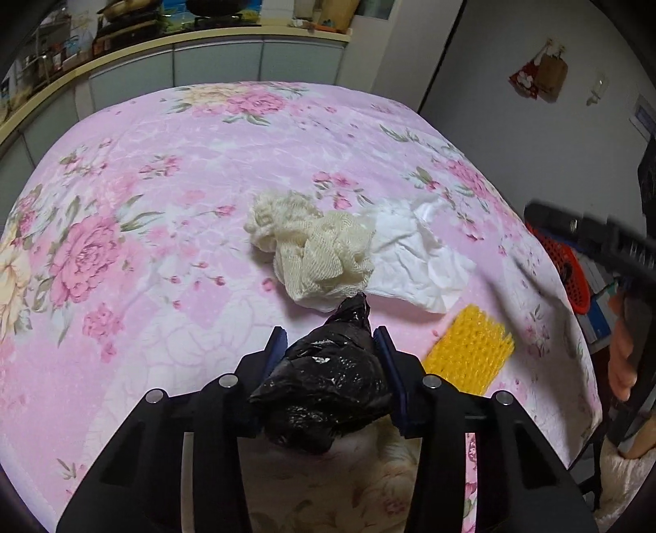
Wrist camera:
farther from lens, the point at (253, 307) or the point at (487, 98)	The point at (487, 98).
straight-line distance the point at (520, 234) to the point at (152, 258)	36 cm.
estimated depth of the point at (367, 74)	80 cm.
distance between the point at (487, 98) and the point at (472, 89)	17 cm.
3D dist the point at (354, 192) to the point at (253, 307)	13 cm.
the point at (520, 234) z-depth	24 cm.
